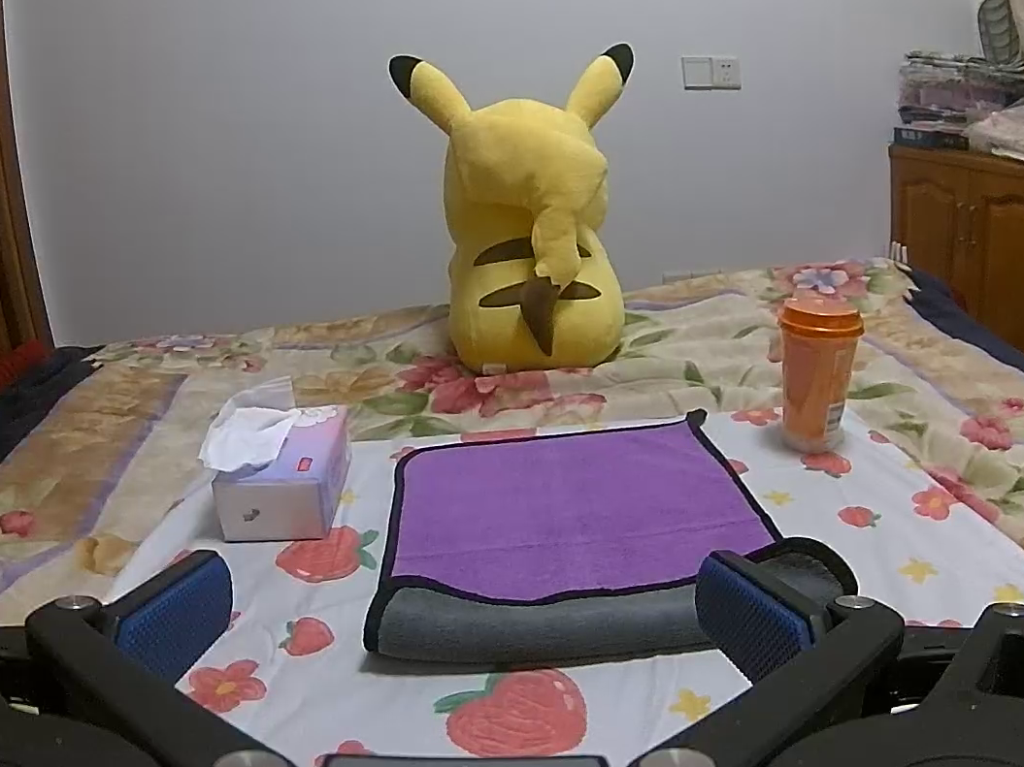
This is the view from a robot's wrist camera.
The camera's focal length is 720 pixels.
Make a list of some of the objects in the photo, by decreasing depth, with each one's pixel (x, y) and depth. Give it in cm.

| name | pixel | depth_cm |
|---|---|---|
| white light switch | [697, 71] | 177.6 |
| white light switch | [725, 71] | 177.5 |
| yellow Pikachu plush toy | [534, 285] | 87.5 |
| orange plastic bottle | [821, 335] | 58.5 |
| purple towel | [626, 510] | 56.3 |
| tissue box | [296, 495] | 55.1 |

